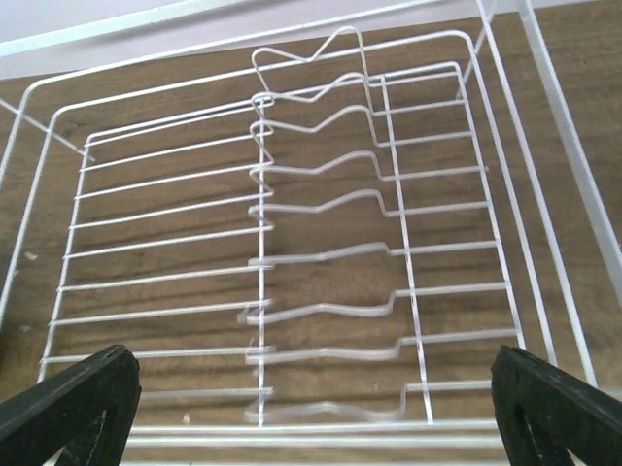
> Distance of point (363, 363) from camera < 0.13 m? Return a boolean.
false
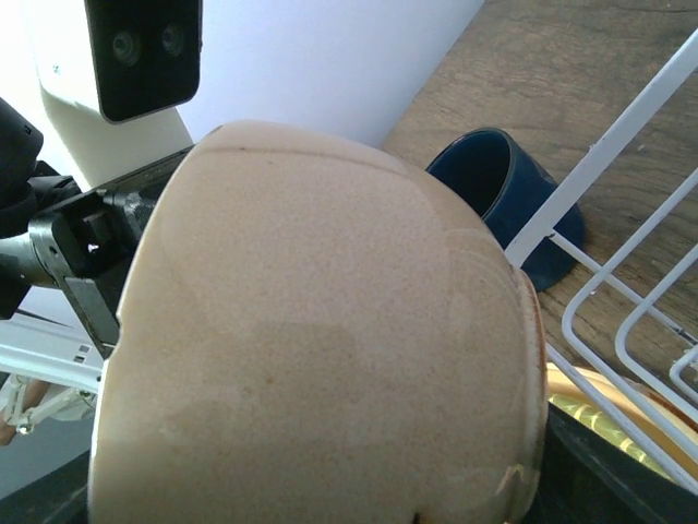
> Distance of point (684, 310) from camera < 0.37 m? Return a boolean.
true
